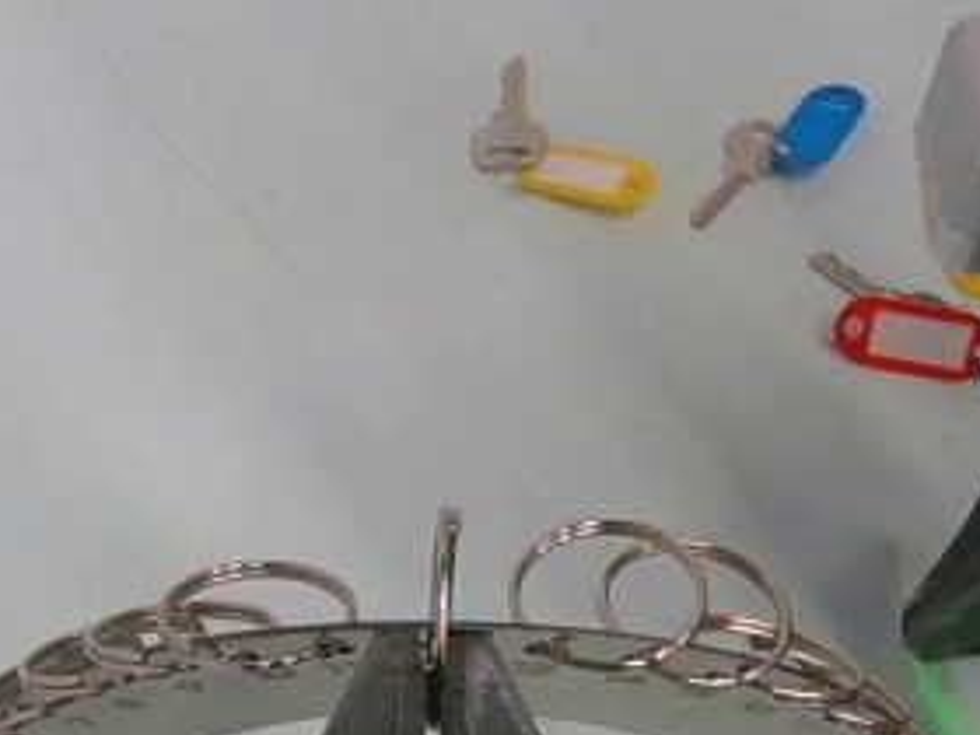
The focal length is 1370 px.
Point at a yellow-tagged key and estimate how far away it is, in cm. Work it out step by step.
Position in the image: (596, 180)
Edge pixels: (532, 164), (652, 191)
Size in pixels = √((652 - 532)² + (191 - 164)²) = 123 px
True size ≈ 4.2 cm
Depth = focal length × true size / size in pixels = 1370 × 4.2 / 123 = 46.8 cm
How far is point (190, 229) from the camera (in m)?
0.464
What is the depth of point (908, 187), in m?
0.469
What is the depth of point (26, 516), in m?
0.414
